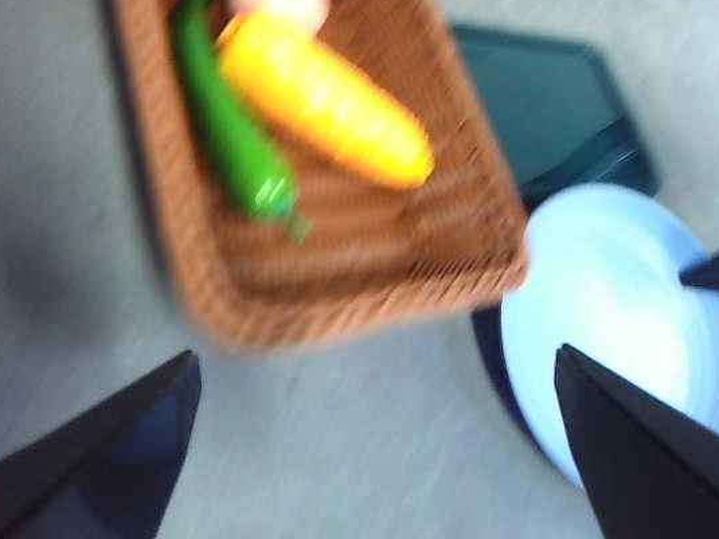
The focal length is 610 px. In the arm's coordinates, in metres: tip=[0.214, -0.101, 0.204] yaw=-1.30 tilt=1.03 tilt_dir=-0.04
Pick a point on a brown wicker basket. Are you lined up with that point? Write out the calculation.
Brown wicker basket: pixel (386, 256)
Spot straight below the gripper: (185, 510)
Gap right in the image ≈ 0.090 m
Gap up in the image ≈ 0.140 m
Image right, in the arm's axes = (cos(yaw), sin(yaw)) = (cos(-1.30), sin(-1.30)) = (0.267, -0.964)
Image up, in the arm's axes = (-sin(yaw), cos(yaw)) = (0.964, 0.267)
Move = gap right × image right + gap up × image up = 0.090 × (0.267, -0.964) + 0.140 × (0.964, 0.267) = (0.159, -0.049) m
New position = tip + move = (0.214, -0.101) + (0.159, -0.049) = (0.373, -0.150) m
Distance to move = √(0.159² + (-0.049)²) = 0.166 m
Lined up (within 0.02 m)? 0.166 ≥ 0.02, so no
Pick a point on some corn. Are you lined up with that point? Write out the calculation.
Corn: pixel (299, 85)
Spot straight below the gripper: (185, 510)
Gap right in the image ≈ 0.011 m
Gap up in the image ≈ 0.195 m
Image right, in the arm's axes = (cos(yaw), sin(yaw)) = (cos(-1.30), sin(-1.30)) = (0.267, -0.964)
Image up, in the arm's axes = (-sin(yaw), cos(yaw)) = (0.964, 0.267)
Move = gap right × image right + gap up × image up = 0.011 × (0.267, -0.964) + 0.195 × (0.964, 0.267) = (0.191, 0.041) m
New position = tip + move = (0.214, -0.101) + (0.191, 0.041) = (0.405, -0.060) m
Distance to move = √(0.191² + 0.041²) = 0.195 m
Lined up (within 0.02 m)? 0.195 ≥ 0.02, so no
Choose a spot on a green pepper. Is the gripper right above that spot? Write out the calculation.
Green pepper: pixel (254, 172)
Spot straight below the gripper: (185, 510)
Gap right in the image ≈ -0.003 m
Gap up in the image ≈ 0.142 m
Image right, in the arm's axes = (cos(yaw), sin(yaw)) = (cos(-1.30), sin(-1.30)) = (0.267, -0.964)
Image up, in the arm's axes = (-sin(yaw), cos(yaw)) = (0.964, 0.267)
Move = gap right × image right + gap up × image up = -0.003 × (0.267, -0.964) + 0.142 × (0.964, 0.267) = (0.136, 0.041) m
New position = tip + move = (0.214, -0.101) + (0.136, 0.041) = (0.350, -0.060) m
Distance to move = √(0.136² + 0.041²) = 0.142 m
Lined up (within 0.02 m)? 0.142 ≥ 0.02, so no
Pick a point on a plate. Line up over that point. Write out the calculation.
Plate: pixel (601, 291)
Spot straight below the gripper: (185, 510)
Gap right in the image ≈ 0.271 m
Gap up in the image ≈ 0.162 m
Image right, in the arm's axes = (cos(yaw), sin(yaw)) = (cos(-1.30), sin(-1.30)) = (0.267, -0.964)
Image up, in the arm's axes = (-sin(yaw), cos(yaw)) = (0.964, 0.267)
Move = gap right × image right + gap up × image up = 0.271 × (0.267, -0.964) + 0.162 × (0.964, 0.267) = (0.229, -0.218) m
New position = tip + move = (0.214, -0.101) + (0.229, -0.218) = (0.443, -0.319) m
Distance to move = √(0.229² + (-0.218)²) = 0.316 m
Already lined up (within 0.02 m)? 0.316 ≥ 0.02, so no
